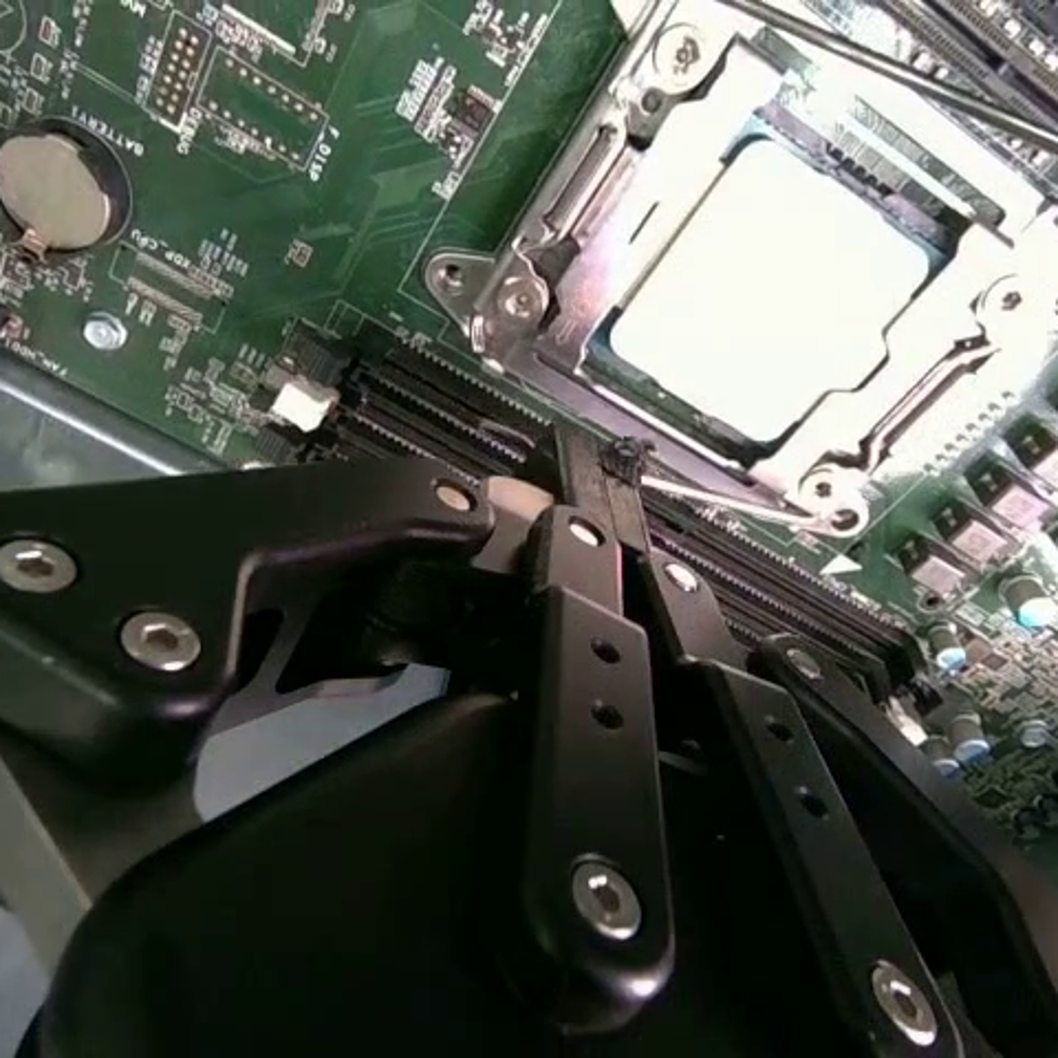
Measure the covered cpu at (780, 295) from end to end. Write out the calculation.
True size ≈ 4.3 cm
Edge pixels: (696, 409), (854, 197)
Apparent size = √((854 − 696)² + (409 − 197)²) = 264 px
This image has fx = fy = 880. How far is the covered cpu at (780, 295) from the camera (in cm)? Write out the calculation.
Distance from the camera = focal length × true size ÷ apparent size = 880 × 4.3 ÷ 264 = 14.3 cm
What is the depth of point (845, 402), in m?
0.159
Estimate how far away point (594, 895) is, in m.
0.063
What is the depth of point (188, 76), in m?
0.142
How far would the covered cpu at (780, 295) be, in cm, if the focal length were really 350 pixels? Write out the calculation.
Distance from the camera = focal length × true size ÷ apparent size = 350 × 4.3 ÷ 264 = 5.7 cm
